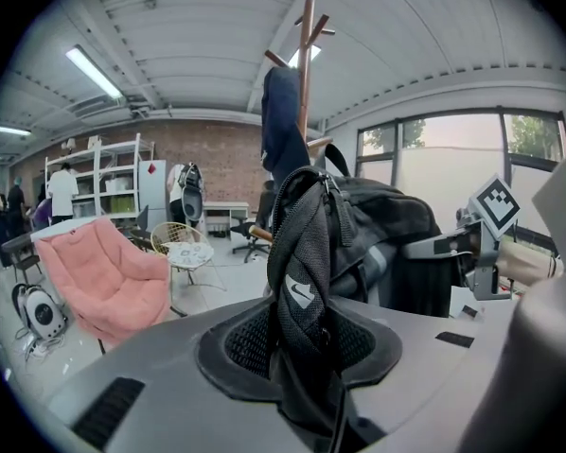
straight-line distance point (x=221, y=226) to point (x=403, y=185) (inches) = 143.8
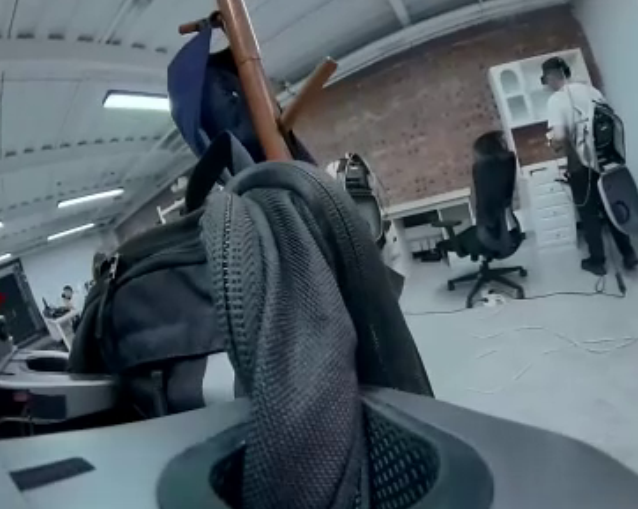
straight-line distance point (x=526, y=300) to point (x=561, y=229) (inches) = 43.1
